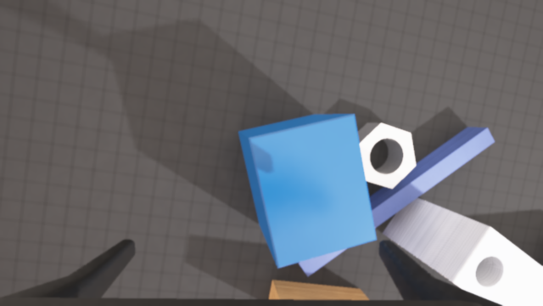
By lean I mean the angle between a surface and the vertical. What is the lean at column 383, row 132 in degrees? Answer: 90
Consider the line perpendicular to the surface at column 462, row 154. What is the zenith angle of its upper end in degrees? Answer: 0
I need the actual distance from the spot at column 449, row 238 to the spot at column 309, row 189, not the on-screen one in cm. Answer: 10
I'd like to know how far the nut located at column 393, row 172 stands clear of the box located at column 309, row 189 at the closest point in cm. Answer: 2
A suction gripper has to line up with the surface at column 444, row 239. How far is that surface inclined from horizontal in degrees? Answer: 90
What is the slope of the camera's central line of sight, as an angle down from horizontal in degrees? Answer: 79
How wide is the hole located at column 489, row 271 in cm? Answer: 2
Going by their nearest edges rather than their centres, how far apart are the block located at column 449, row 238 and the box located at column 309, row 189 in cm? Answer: 5
